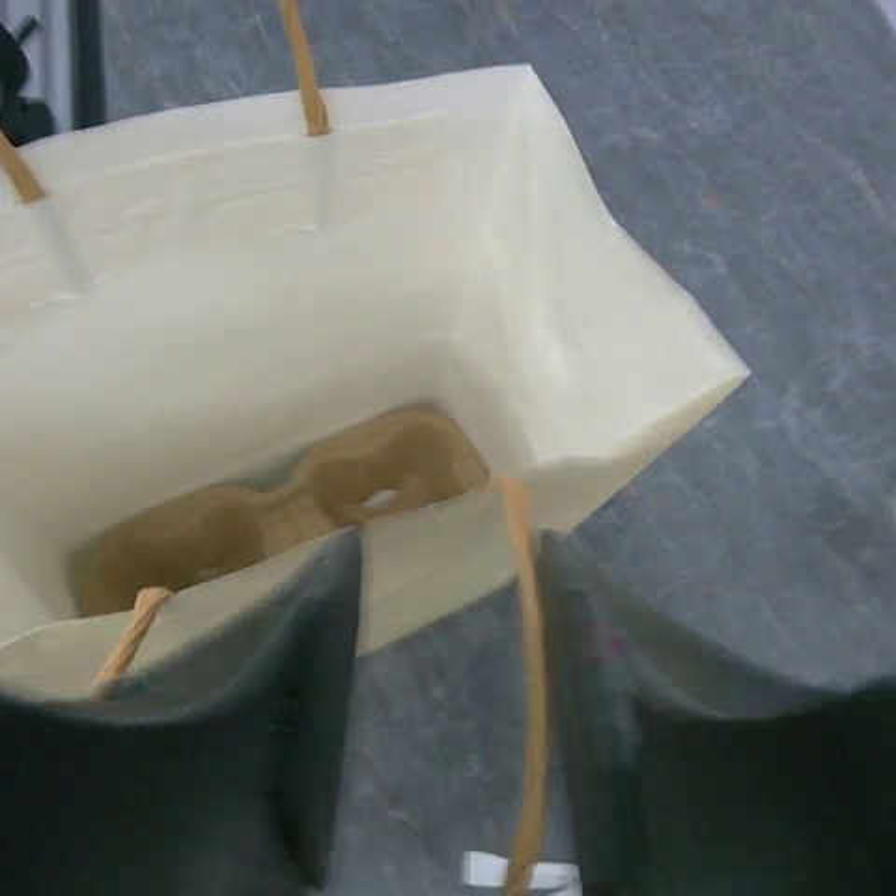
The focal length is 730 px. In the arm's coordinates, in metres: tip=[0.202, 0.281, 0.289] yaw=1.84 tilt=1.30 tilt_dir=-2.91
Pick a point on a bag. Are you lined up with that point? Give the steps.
Bag: pixel (286, 288)
Spot straight below the gripper: (376, 695)
Error right in the image: about -0.048 m
Error up in the image: about 0.119 m
Image right, in the arm's axes = (cos(yaw), sin(yaw)) = (cos(1.84), sin(1.84)) = (-0.266, 0.964)
Image up, in the arm's axes = (-sin(yaw), cos(yaw)) = (-0.964, -0.266)
Move = error right * image right + error up * image up = -0.048 * (-0.266, 0.964) + 0.119 * (-0.964, -0.266) = (-0.102, -0.078) m
New position = tip + move = (0.202, 0.281) + (-0.102, -0.078) = (0.100, 0.203) m
Distance to move = sqrt((-0.102)^2 + (-0.078)^2) = 0.128 m
Lined up (within 0.02 m)? 0.128 >= 0.02, so no
